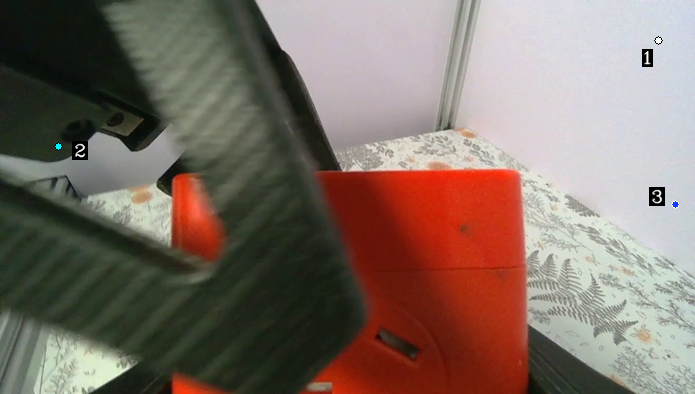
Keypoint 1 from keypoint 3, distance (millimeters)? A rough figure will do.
198 millimeters
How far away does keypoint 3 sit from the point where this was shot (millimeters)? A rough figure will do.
430 millimeters
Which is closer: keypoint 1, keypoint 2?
Keypoint 2
